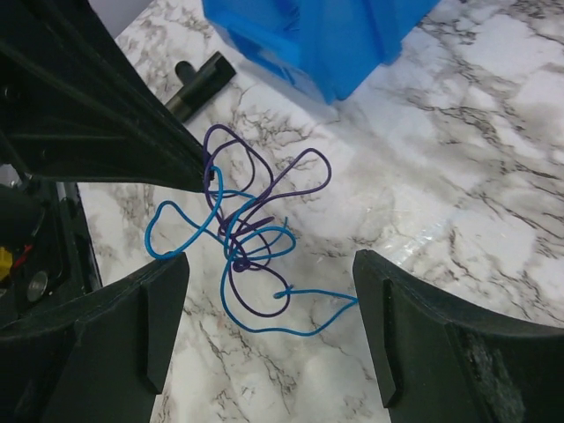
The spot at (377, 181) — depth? 0.230m
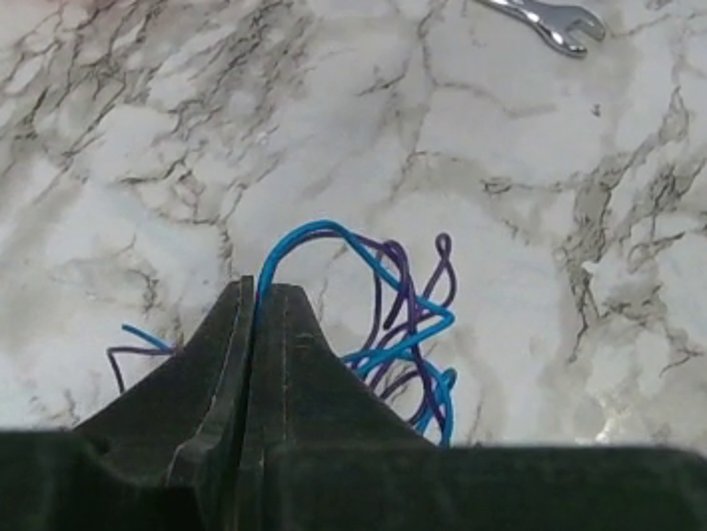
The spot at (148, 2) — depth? 0.356m
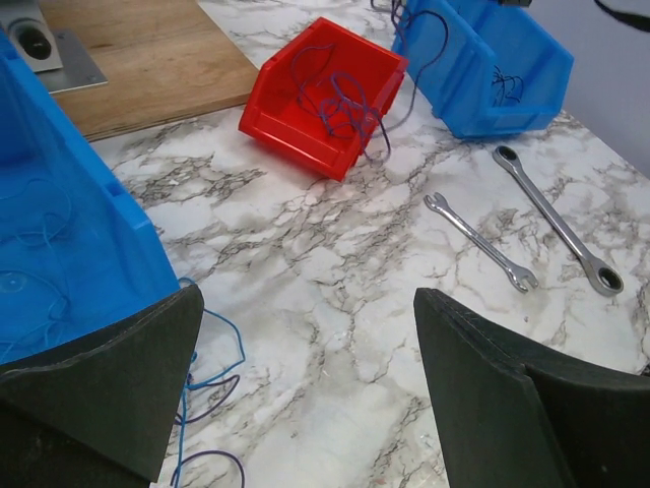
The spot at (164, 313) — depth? 0.112m
